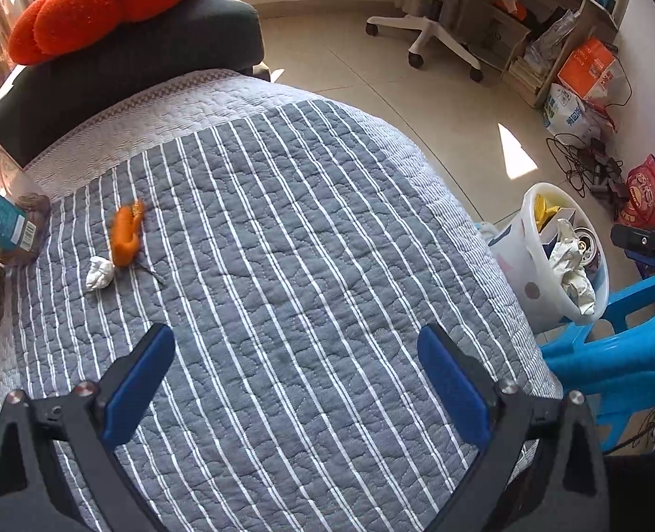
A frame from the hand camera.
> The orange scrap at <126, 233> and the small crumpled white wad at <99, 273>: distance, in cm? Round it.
5 cm or so.
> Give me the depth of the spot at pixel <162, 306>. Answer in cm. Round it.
About 22 cm from the camera.
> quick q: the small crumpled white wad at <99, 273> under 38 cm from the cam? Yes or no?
Yes.
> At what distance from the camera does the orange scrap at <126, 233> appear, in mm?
Roughly 225 mm.
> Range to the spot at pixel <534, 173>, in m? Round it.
The depth is 0.78 m.
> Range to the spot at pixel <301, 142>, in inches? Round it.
I'd estimate 12 in.
